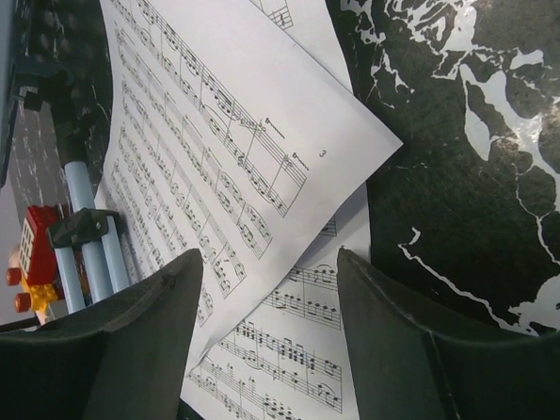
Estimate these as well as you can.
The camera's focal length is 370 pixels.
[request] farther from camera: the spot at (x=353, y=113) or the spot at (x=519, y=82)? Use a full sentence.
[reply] For the spot at (x=353, y=113) versus the spot at (x=519, y=82), the deeper object is the spot at (x=353, y=113).
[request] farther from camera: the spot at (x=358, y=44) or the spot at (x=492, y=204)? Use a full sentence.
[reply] For the spot at (x=358, y=44) versus the spot at (x=492, y=204), the deeper object is the spot at (x=358, y=44).
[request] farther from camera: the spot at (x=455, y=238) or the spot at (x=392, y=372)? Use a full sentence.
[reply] For the spot at (x=455, y=238) versus the spot at (x=392, y=372), the deeper object is the spot at (x=455, y=238).
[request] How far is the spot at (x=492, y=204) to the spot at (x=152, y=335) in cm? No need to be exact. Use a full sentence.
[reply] Measured point to point, the spot at (x=492, y=204) and the spot at (x=152, y=335) are 10 centimeters apart.
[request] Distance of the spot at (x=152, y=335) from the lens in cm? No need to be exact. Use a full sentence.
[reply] The depth at the spot at (x=152, y=335) is 9 centimeters.
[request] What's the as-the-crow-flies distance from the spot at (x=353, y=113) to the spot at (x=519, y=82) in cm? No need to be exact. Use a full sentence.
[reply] The spot at (x=519, y=82) lies at a distance from the spot at (x=353, y=113) of about 5 centimeters.
